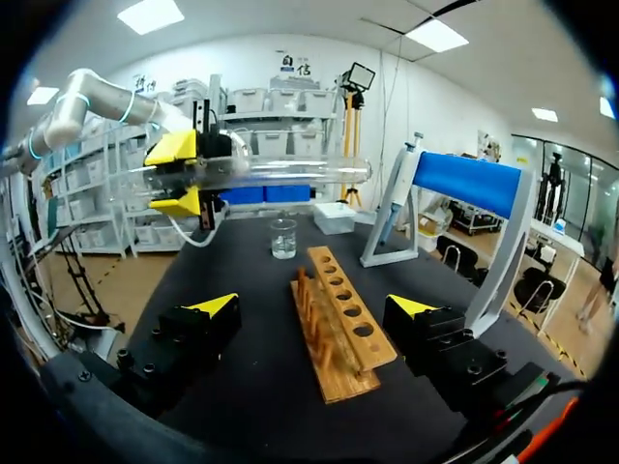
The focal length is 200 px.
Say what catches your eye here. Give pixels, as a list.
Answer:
- clear glass test tube (289, 172)

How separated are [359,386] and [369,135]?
2675 mm

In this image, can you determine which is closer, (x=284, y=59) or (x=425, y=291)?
(x=425, y=291)

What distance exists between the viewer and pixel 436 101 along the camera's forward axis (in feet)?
7.933

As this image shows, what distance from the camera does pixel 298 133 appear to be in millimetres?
1669

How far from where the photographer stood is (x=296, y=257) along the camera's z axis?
1.625 feet

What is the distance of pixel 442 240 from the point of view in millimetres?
1073

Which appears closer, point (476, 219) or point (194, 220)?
point (194, 220)

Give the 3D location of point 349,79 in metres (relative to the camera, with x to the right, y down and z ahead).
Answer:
(0.299, -1.218, 1.369)

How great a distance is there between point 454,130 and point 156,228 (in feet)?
14.947

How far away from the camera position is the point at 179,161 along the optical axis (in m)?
0.101

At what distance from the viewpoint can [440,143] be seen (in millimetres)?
2693

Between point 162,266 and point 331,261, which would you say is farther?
point 162,266

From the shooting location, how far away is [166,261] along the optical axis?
5.588 ft

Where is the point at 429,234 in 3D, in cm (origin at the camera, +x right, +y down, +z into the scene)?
(128.9, 9.7, 200.6)

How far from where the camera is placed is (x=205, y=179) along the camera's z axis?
0.382 feet

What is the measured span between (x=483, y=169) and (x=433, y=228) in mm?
2097

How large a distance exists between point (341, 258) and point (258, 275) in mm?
204
